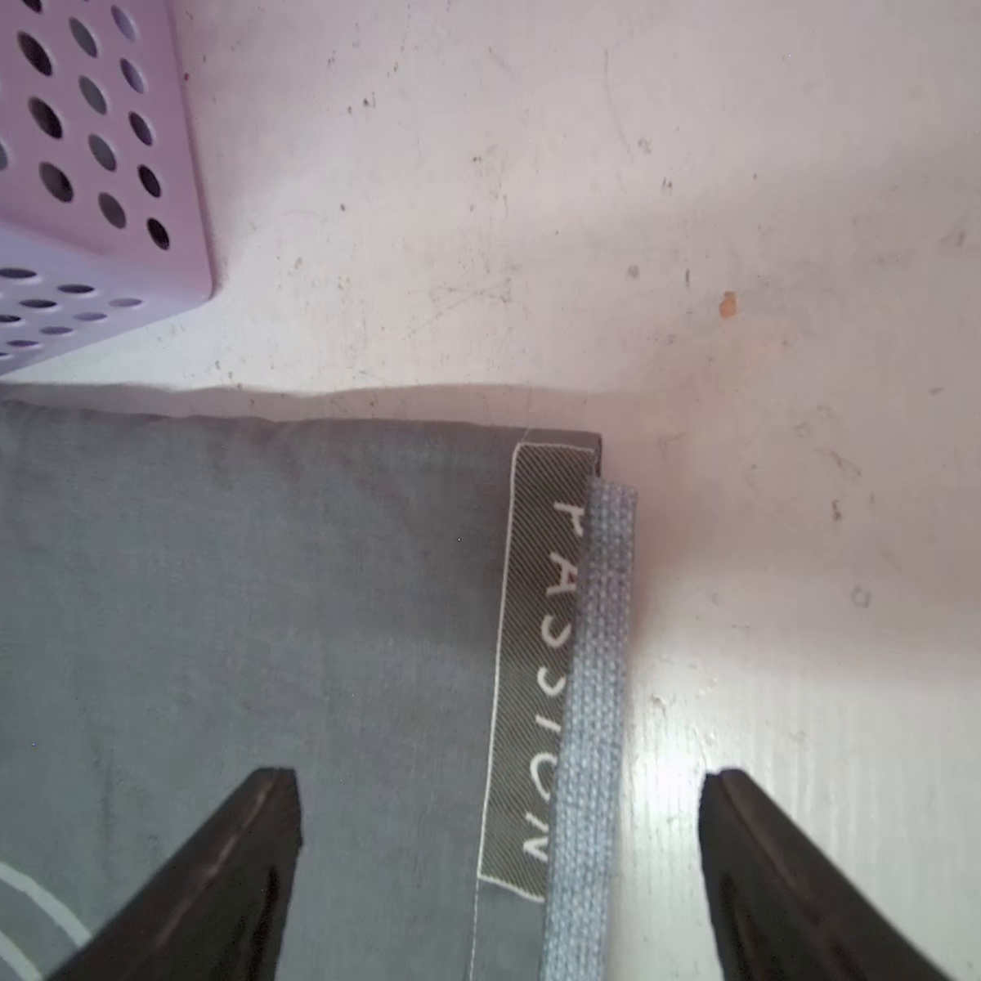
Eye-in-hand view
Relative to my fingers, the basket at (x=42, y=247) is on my left.
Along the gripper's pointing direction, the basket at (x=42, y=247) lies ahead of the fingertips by 7.7 cm.
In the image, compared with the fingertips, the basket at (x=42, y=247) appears higher.
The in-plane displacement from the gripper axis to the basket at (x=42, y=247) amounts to 11.3 cm left and 7.8 cm up.
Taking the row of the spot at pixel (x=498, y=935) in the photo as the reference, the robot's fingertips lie above it.
